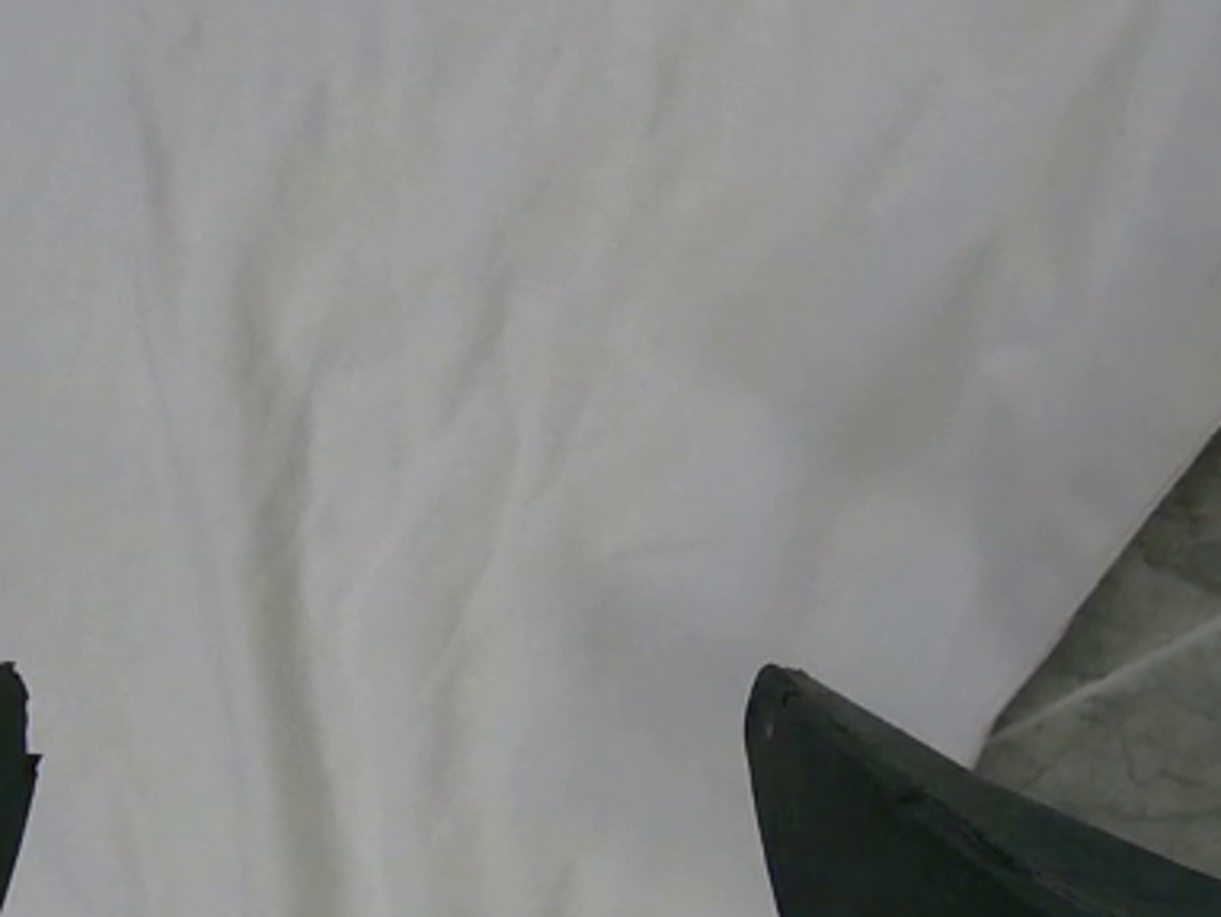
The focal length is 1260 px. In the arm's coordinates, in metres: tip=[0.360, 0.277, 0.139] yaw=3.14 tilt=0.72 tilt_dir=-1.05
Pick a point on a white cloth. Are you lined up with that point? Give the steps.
White cloth: pixel (394, 285)
Spot straight below the gripper: (649, 489)
Error right in the picture ≈ -0.055 m
Error up in the picture ≈ 0.039 m
Picture right, in the arm's axes = (cos(yaw), sin(yaw)) = (cos(3.14), sin(3.14)) = (-1.000, 0.002)
Picture up, in the arm's axes = (-sin(yaw), cos(yaw)) = (-0.002, -1.000)
Move = error right × picture right + error up × picture up = -0.055 × (-1.000, 0.002) + 0.039 × (-0.002, -1.000) = (0.055, -0.039) m
New position = tip + move = (0.360, 0.277) + (0.055, -0.039) = (0.415, 0.238) m
Length of the move = √(0.055² + (-0.039)²) = 0.067 m
Lined up (within 0.02 m)? 0.067 ≥ 0.02, so no
